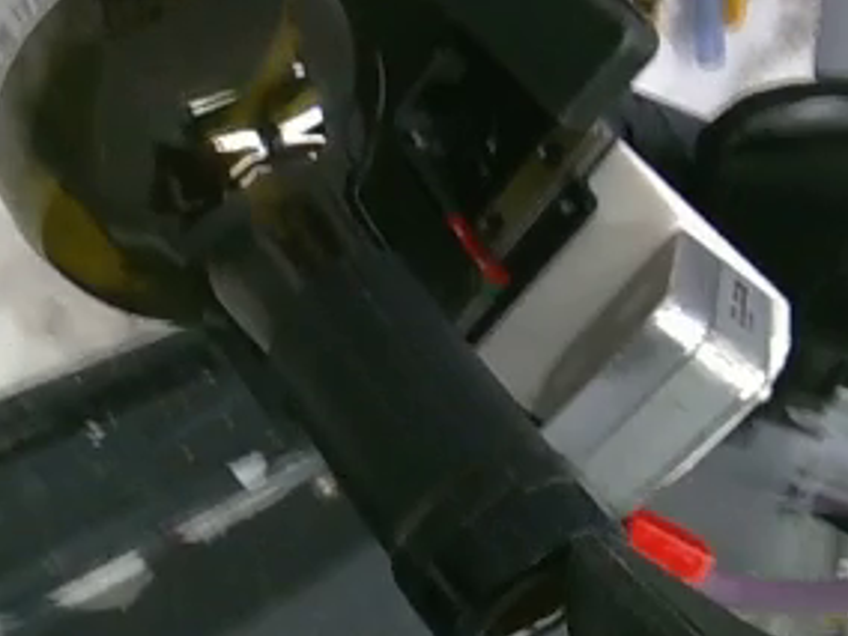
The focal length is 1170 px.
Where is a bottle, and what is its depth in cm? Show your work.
Location: (135, 40)
Endpoints: (25, 233), (353, 47)
Size in the image = sqrt((353 - 25)**2 + (233 - 47)**2) = 377 px
Real size ~ 6.5 cm
Distance from the camera = focal length * real size / size in the image = 1170 * 6.5 / 377 = 20.2 cm
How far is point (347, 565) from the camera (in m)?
0.556
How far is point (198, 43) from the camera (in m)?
0.189
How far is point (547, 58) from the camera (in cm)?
21.5
